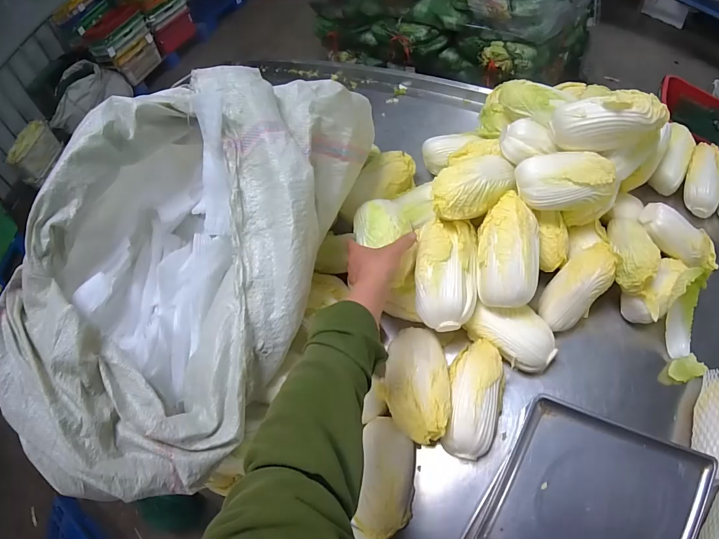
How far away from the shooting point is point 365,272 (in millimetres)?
527

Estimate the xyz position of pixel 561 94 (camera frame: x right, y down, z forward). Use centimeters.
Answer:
(34.2, -32.5, 60.5)

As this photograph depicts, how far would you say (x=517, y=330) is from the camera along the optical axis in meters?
0.586

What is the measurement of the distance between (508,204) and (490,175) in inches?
2.18

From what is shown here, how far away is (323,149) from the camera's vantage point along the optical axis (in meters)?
0.593

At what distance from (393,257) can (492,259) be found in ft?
0.495

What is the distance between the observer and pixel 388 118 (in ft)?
3.184

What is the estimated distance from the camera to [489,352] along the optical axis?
59.1 cm

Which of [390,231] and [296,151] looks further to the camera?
[390,231]

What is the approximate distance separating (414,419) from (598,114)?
537 mm

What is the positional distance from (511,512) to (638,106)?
635 millimetres

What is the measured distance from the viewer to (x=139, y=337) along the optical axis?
592 mm

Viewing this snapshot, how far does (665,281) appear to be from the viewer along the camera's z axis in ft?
1.818

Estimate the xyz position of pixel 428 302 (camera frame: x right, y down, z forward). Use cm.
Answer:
(10.2, 5.0, 58.7)

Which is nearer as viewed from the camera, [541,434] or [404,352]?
[541,434]

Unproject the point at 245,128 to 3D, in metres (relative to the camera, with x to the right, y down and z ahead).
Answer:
(-0.176, -0.205, 0.551)

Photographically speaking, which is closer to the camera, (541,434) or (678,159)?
(541,434)

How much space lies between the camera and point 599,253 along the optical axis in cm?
55.4

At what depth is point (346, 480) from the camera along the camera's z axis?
30.9cm

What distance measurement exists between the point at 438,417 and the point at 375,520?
190 mm

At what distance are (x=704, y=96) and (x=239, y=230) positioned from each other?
6.138ft
